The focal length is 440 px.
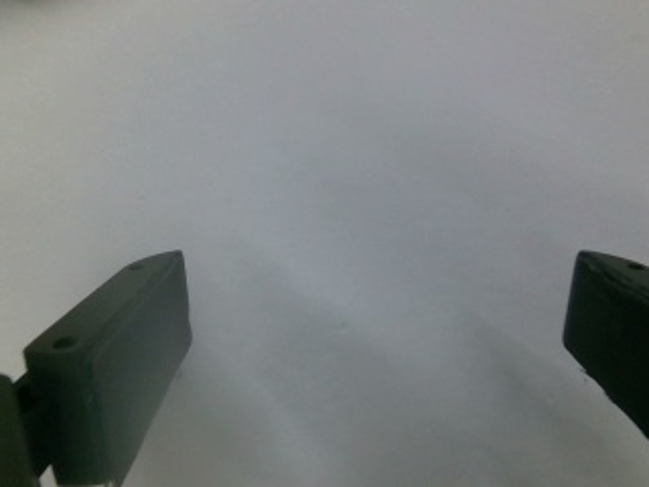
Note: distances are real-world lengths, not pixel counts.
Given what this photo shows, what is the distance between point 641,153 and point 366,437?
0.464 ft

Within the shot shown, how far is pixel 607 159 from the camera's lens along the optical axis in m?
0.157

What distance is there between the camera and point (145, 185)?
0.508 ft

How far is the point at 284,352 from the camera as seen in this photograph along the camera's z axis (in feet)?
0.417

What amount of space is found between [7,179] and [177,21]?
0.096 meters

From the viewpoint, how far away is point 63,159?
0.160 m

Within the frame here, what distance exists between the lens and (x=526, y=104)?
16.9 cm

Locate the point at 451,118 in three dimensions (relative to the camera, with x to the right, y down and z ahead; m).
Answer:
(0.048, -0.048, 0.167)

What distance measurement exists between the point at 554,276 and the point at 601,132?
66 mm

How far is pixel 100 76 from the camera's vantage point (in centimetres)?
17.9

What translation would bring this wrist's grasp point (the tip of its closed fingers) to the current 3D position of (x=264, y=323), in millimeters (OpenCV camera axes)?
(-29, 17, 19)

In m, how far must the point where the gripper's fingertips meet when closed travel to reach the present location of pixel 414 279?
0.030

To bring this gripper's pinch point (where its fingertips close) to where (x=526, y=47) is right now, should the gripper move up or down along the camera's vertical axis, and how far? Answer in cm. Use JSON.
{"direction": "up", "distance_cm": 8.9}

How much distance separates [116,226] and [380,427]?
0.342ft

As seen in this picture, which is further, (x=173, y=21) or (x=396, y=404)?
(x=173, y=21)

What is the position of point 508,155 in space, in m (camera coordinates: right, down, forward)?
(0.067, -0.032, 0.159)

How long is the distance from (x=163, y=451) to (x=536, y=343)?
0.349ft

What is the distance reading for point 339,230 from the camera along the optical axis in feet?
0.478

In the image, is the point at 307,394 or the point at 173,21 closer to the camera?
the point at 307,394

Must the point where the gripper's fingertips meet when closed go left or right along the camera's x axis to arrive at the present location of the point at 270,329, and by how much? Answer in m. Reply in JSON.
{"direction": "left", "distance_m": 0.027}

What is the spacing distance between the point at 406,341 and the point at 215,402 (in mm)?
55

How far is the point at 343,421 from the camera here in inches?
4.65

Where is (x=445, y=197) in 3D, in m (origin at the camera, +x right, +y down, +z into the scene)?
(0.042, -0.016, 0.151)

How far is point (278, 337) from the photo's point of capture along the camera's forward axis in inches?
5.08
